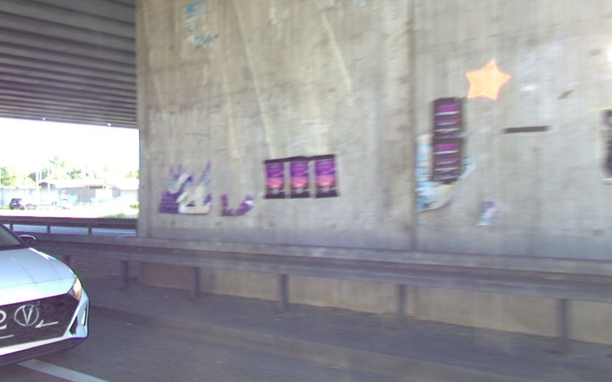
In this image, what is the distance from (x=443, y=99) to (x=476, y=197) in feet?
3.20

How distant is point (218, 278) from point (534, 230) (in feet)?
12.2

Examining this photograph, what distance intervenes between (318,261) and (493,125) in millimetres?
2037

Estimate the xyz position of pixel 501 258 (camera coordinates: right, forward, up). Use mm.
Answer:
(1490, 4881, -516)

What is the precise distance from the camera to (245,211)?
7.31 metres

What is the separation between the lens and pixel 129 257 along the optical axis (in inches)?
283

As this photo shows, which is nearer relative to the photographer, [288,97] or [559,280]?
[559,280]

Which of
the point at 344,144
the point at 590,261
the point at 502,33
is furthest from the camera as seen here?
the point at 344,144

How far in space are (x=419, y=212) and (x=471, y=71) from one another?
141 centimetres

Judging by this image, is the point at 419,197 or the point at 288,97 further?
the point at 288,97

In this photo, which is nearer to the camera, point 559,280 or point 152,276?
point 559,280

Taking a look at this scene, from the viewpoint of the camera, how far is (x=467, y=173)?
19.5 feet

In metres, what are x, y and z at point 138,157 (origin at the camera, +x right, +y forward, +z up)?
(-2.46, 8.38, 0.49)

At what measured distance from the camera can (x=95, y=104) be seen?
21.4 metres

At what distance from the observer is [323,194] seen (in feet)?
22.1

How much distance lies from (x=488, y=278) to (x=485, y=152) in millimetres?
1417

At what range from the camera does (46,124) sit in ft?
85.2

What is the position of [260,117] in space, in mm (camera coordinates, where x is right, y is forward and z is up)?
(-573, 7226, 875)

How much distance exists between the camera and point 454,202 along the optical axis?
19.7ft

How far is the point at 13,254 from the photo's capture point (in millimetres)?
5415

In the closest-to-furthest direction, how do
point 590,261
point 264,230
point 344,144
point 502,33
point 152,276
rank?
point 590,261, point 502,33, point 344,144, point 264,230, point 152,276

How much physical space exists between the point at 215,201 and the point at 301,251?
2.13 m

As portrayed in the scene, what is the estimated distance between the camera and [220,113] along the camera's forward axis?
7519mm
